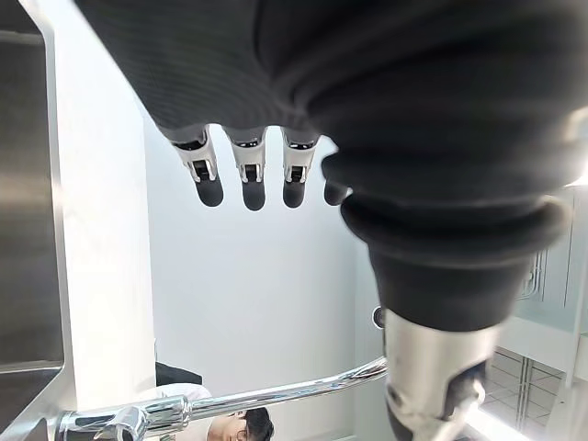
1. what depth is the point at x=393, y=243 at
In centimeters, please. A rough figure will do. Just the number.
7
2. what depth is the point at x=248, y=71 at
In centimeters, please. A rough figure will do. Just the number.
7
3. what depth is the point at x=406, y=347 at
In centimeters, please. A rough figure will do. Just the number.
8
